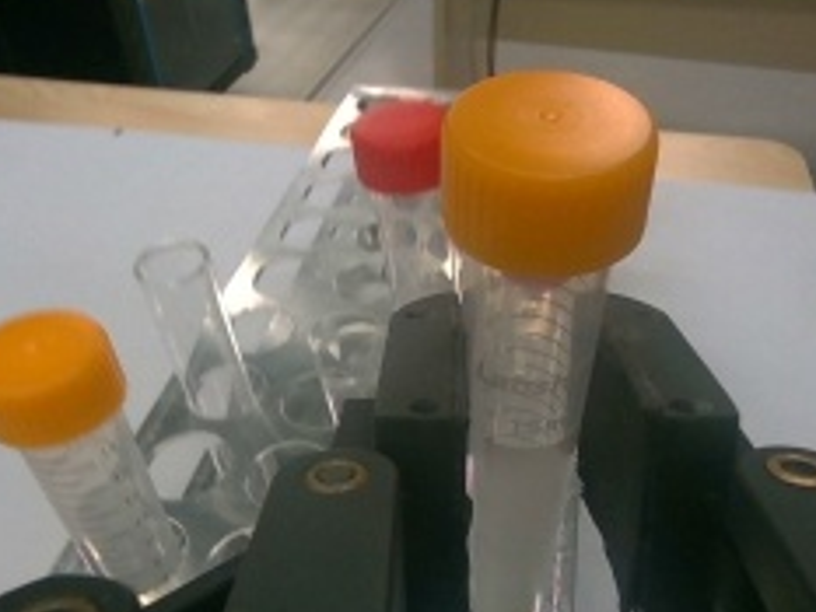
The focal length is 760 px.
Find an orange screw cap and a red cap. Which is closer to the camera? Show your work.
Orange screw cap: at (43, 375), depth ≈ 10.8 cm
Red cap: at (400, 127), depth ≈ 14.9 cm
Comparison: 10.8 < 14.9
Closer: orange screw cap
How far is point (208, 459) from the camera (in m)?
0.169
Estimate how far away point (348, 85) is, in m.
2.117
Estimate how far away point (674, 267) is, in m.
0.351
